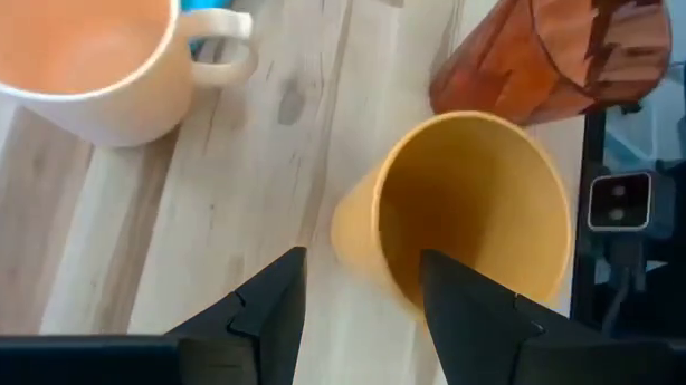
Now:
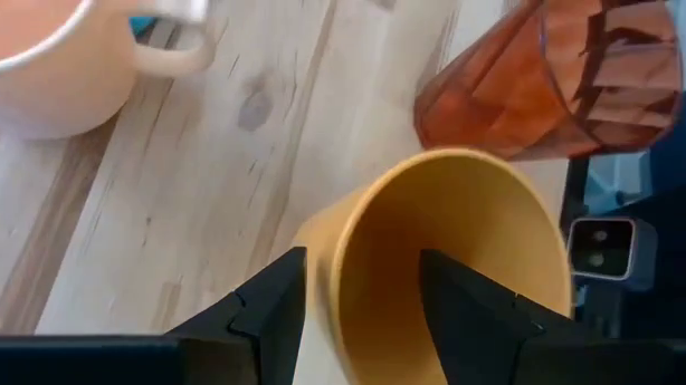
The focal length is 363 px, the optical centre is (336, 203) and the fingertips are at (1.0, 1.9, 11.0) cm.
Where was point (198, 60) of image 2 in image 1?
[242, 70]
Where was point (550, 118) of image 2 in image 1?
[546, 83]
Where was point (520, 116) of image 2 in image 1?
[520, 84]
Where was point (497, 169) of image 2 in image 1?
[501, 127]
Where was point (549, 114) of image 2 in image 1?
[544, 79]
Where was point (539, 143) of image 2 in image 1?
[541, 106]
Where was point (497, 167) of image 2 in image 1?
[501, 126]
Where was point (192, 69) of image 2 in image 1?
[238, 78]
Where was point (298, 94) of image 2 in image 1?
[326, 89]
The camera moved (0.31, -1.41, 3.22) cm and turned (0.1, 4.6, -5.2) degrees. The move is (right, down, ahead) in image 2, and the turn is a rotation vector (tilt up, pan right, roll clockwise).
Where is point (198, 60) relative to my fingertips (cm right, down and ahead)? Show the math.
Match in image 1: (242, 70)
Lens distortion: small
With the camera's turn undone = (242, 70) rotated by (-0.1, -4.6, 5.2) degrees = (223, 58)
Disparity in x = 223 - 198 = 25 px
Pixels from centre = 223 - 336 = -113 px
Depth = (focal length * move right - pixels from centre * move ahead) / disparity = (363 * 0.31 - (-113) * 3.22) / 25 = (112.53 - (-363.86)) / 25 = 476.39 / 25 = 19.1 cm
Right of the camera = (x - centre x) * depth / focal length = (198 - 336) * 19.1 / 363 = -7.3 cm
Down from the camera = (y - centre y) * depth / focal length = (60 - 203) * 19.1 / 363 = -7.5 cm
From the fingertips = (right, down, depth) - fingertips = (-7.3, -7.5, 19.1) - (1.0, 1.9, 11.0) = (-8.3, -9.4, 8.1) cm
Between the fingers? no
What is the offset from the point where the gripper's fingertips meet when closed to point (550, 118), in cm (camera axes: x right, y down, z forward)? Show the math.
Match in image 1: (546, 83)
Lens distortion: small
With the camera's turn undone = (546, 83) rotated by (-0.1, -4.6, 5.2) degrees = (518, 106)
Disparity in x = 518 - 550 = -32 px
Pixels from centre = 518 - 336 = 182 px
Depth = (focal length * move right - pixels from centre * move ahead) / disparity = (363 * 0.31 - 182 * 3.22) / (-32) = (112.53 - 586.04) / (-32) = -473.51 / (-32) = 14.8 cm
Right of the camera = (x - centre x) * depth / focal length = (550 - 336) * 14.8 / 363 = 8.7 cm
Down from the camera = (y - centre y) * depth / focal length = (118 - 203) * 14.8 / 363 = -3.5 cm
From the fingertips = (right, down, depth) - fingertips = (8.7, -3.5, 14.8) - (1.0, 1.9, 11.0) = (7.7, -5.4, 3.8) cm
Between the fingers? no
